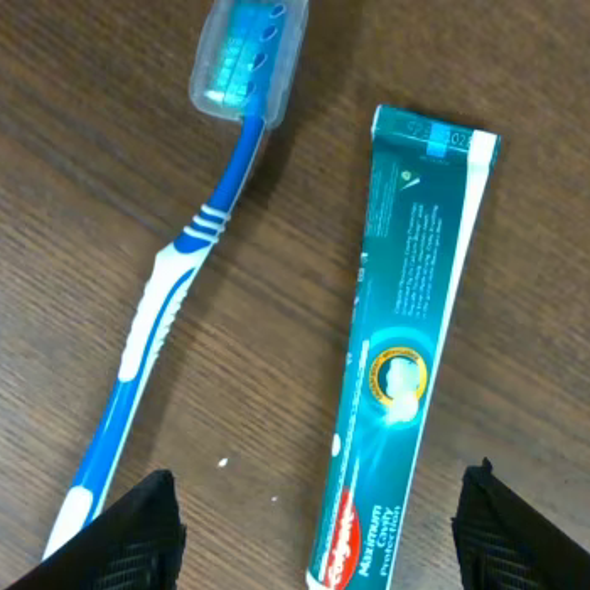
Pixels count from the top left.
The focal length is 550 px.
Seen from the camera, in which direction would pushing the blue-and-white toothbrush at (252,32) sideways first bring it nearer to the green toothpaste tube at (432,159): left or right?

right

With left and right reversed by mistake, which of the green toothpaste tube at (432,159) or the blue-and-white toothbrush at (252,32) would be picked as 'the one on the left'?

the green toothpaste tube

